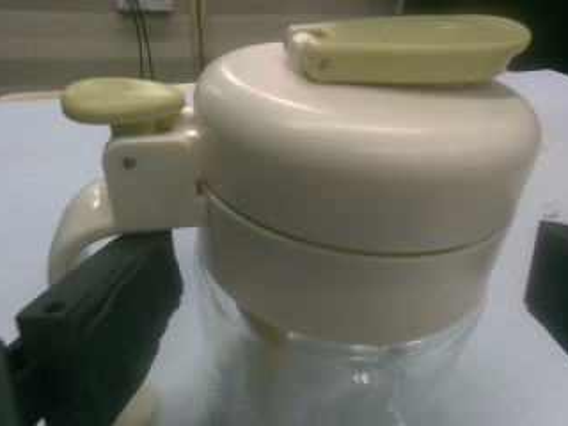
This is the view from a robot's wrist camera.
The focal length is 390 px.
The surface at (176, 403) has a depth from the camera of 15 centimeters.
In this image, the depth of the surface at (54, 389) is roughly 6 centimeters.
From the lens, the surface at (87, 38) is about 129 centimeters away.
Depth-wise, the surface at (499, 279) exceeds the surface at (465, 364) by 4 centimeters.
